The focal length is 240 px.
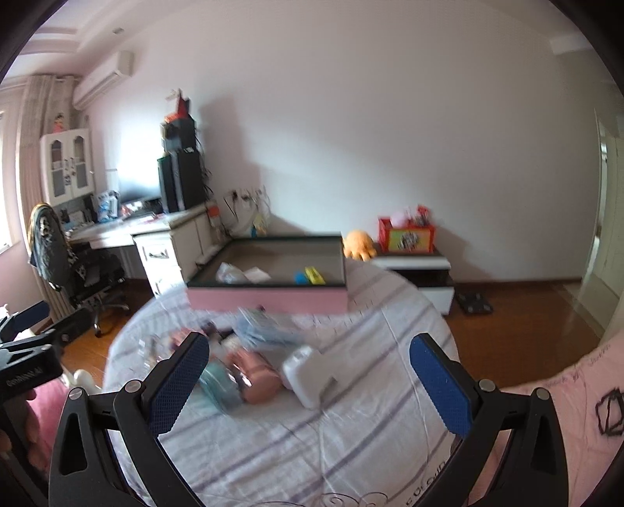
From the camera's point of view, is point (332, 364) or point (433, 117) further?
point (433, 117)

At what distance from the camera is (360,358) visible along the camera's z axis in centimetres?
28.9

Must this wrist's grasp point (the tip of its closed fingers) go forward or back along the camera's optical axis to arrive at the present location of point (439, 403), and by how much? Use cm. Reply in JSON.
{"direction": "back", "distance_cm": 5.8}

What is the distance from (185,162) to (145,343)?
1.261m

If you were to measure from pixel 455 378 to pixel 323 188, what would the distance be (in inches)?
59.10

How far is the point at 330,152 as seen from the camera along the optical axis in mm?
1368

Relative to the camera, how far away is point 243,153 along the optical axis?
141.5cm

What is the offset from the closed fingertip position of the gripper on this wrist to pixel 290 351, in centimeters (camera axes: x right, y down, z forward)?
(-2.4, 7.8, 18.2)

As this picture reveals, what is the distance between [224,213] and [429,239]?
1357 mm

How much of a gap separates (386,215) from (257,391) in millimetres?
1465

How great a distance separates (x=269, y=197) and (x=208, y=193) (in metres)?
0.451

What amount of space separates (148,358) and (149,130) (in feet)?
6.270

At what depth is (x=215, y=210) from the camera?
1482 millimetres

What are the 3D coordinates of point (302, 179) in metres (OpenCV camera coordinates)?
(-0.034, -0.553, 1.460)

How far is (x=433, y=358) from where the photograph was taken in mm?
82

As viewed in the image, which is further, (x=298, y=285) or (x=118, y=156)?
(x=118, y=156)

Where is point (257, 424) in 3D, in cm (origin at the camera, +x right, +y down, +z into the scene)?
(-5.3, 16.5, 20.9)

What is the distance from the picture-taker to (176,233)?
115.0cm

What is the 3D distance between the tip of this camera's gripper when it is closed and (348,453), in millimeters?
150

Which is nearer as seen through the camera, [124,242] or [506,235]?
[124,242]

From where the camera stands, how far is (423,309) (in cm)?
36.5

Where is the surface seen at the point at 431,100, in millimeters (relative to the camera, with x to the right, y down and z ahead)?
(811, -1085, 1133)

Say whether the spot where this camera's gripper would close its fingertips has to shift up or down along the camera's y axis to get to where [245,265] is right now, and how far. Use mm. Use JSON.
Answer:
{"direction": "up", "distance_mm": 39}

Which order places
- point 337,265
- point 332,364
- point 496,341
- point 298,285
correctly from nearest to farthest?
1. point 332,364
2. point 298,285
3. point 337,265
4. point 496,341

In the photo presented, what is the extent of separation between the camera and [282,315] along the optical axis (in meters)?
0.387

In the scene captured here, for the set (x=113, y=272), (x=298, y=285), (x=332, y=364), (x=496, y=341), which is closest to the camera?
(x=332, y=364)

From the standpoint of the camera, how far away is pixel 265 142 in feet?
4.518
